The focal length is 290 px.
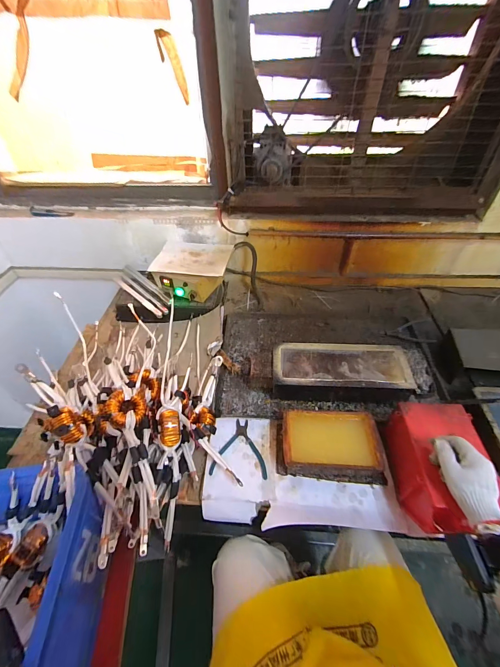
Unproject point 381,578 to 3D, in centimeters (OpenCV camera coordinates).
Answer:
(24.0, 44.7, 49.1)

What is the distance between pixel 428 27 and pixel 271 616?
5.514 ft

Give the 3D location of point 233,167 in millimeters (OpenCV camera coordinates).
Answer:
(-52, -507, 928)

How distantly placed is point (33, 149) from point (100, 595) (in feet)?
4.34

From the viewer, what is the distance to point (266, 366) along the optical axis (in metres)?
0.74

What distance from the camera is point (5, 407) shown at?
125.8 centimetres

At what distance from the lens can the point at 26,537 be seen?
51.9 cm

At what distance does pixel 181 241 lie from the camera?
3.597ft

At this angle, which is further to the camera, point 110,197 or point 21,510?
point 110,197

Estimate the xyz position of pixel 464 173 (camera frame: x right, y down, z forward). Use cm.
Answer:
(66.4, -48.7, 91.8)

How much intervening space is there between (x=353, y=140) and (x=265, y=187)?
0.28 m

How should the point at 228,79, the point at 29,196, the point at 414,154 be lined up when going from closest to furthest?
the point at 228,79, the point at 414,154, the point at 29,196

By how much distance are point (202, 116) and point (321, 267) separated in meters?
0.62

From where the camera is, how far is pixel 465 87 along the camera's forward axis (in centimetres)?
98.3

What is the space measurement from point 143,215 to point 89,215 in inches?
8.39

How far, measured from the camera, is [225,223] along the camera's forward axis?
1051mm

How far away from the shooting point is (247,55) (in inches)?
32.52

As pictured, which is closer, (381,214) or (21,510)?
(21,510)

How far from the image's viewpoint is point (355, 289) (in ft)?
3.74

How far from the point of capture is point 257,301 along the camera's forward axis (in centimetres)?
108.3

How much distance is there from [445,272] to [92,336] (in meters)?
1.31

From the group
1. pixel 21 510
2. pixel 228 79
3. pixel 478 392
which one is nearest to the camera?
pixel 21 510

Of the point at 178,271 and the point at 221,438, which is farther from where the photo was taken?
the point at 178,271
